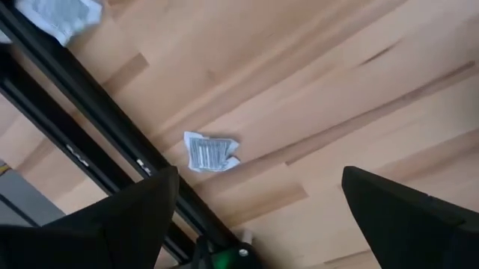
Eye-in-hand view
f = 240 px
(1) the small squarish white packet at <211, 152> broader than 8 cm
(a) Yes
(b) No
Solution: b
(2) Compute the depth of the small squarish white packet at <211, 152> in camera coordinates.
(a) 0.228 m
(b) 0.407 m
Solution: a
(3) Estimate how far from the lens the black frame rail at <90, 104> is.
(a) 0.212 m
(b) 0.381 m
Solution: a
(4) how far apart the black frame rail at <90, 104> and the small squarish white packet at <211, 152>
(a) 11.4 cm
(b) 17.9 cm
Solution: a
